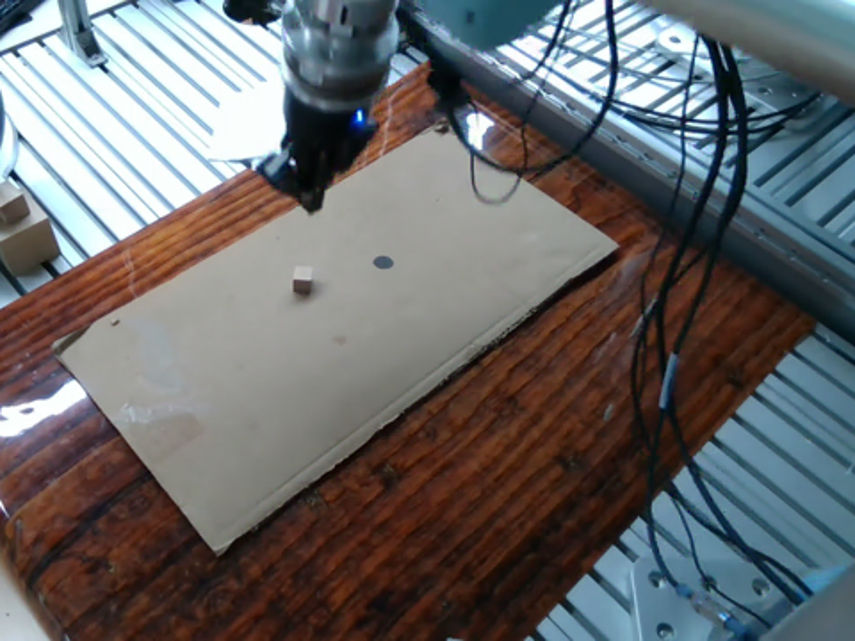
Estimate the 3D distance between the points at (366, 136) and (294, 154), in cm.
8.5
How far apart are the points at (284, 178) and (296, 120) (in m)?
0.058
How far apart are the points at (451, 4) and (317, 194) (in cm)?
34.2
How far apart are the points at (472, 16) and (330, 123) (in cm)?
22.8
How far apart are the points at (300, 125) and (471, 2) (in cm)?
25.4
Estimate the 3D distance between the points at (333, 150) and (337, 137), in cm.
5.7
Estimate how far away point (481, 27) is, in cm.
44.5
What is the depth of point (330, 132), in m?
0.662
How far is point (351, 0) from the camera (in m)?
0.555
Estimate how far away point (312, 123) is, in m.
0.657
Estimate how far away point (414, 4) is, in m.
0.471
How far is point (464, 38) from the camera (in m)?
0.451
